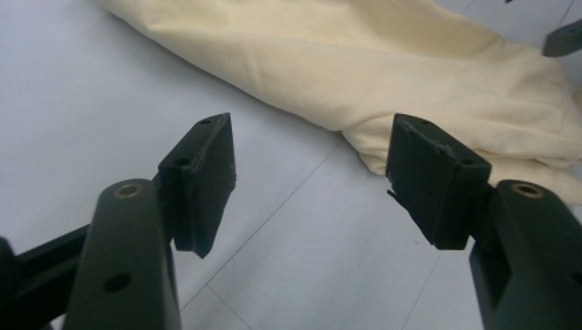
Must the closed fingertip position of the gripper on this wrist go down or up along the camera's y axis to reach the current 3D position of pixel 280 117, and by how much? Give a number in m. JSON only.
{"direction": "up", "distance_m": 0.028}

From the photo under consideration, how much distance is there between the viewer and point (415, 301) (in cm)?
16.6

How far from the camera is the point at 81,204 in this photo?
0.497ft

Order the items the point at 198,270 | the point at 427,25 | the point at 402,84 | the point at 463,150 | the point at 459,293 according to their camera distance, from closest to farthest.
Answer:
the point at 463,150
the point at 198,270
the point at 459,293
the point at 402,84
the point at 427,25

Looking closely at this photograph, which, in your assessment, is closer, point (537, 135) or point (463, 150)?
point (463, 150)

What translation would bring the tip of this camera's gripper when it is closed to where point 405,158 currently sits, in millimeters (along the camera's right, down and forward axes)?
(35, 2, -5)

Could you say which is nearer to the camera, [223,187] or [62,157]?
[223,187]

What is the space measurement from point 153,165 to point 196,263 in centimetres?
6.1

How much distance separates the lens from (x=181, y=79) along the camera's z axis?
0.656 ft

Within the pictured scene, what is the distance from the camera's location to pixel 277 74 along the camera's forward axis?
0.183m

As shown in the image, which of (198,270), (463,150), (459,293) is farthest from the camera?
(459,293)

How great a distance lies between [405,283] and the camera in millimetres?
169

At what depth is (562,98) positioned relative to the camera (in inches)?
8.61

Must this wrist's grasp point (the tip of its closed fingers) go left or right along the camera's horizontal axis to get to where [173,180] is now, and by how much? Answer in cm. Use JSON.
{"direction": "left", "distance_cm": 3.5}

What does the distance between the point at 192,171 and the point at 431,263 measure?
0.526 feet

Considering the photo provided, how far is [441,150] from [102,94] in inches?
7.50

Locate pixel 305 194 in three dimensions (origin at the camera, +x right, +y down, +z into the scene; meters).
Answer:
(0.009, 0.018, 0.182)

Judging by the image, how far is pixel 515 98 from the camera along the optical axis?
0.699 ft

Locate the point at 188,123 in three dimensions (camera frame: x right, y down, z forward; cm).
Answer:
(-6.4, -2.6, 18.6)

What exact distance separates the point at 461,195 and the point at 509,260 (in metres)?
0.022

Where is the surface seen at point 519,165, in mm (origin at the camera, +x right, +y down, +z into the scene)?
(160, 0, 207)

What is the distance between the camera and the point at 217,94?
0.201 meters

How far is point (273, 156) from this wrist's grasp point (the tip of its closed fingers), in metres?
0.083

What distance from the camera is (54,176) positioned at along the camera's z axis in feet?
0.507

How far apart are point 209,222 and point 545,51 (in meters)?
0.253

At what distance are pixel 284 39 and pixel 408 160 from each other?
0.125 m

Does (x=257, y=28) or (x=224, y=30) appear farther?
(x=257, y=28)
